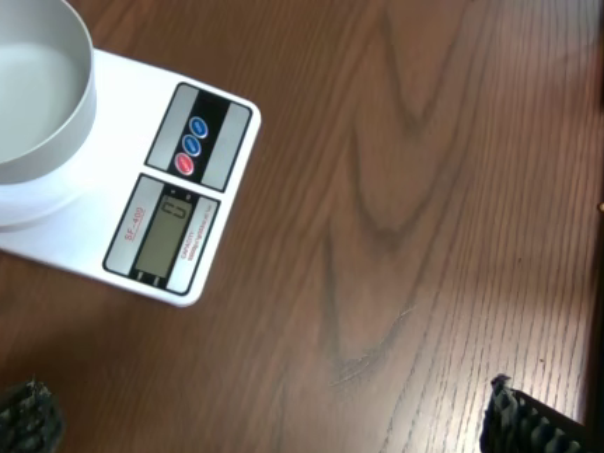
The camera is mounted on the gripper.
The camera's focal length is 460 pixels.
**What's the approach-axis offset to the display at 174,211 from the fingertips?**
Roughly 21.0 cm ahead of the tips.

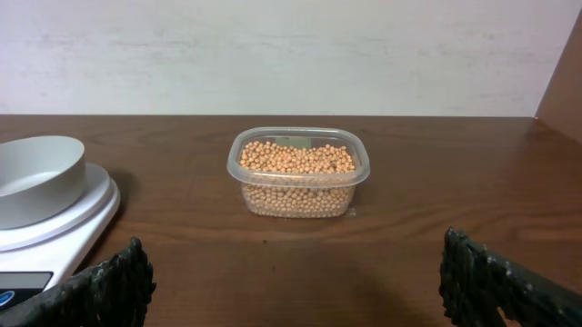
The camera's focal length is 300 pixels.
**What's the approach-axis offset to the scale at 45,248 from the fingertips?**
Roughly 14.8 cm ahead of the tips.

